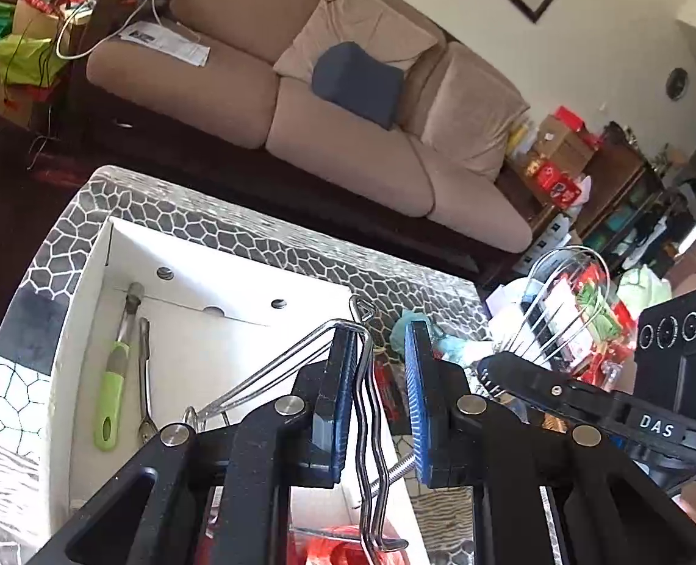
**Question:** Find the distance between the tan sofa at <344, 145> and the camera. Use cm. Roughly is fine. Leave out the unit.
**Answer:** 112

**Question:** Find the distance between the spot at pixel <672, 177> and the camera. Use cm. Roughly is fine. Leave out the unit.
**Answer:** 239

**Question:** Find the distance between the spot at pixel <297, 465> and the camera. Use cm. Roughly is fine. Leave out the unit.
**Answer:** 7

